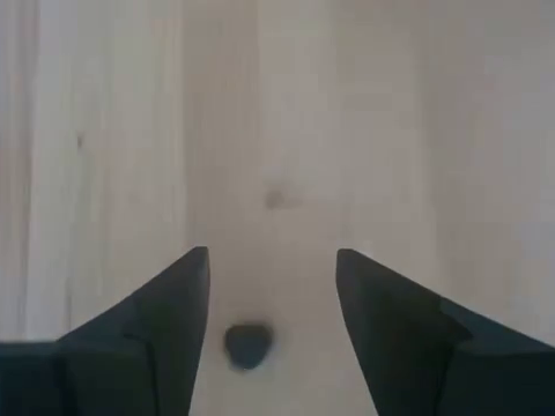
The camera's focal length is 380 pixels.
[INFO] the dark berry at (246, 346) est. width: 0.027 m
[INFO] measured depth of the dark berry at (246, 346): 0.201 m
